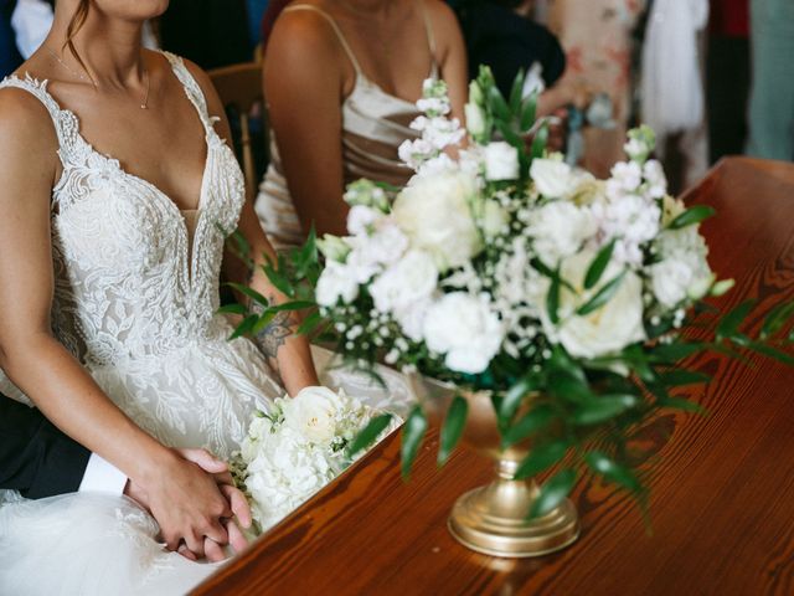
- How long do you think the gold footed vase at (x=504, y=494) is?
- I'd say 22 centimetres.
- Depth of the necklace with pendant at (x=94, y=83) from the viewer?
- Roughly 225 centimetres from the viewpoint.
- Say the depth of the gold footed vase at (x=504, y=494).
- Looks like 177 centimetres.
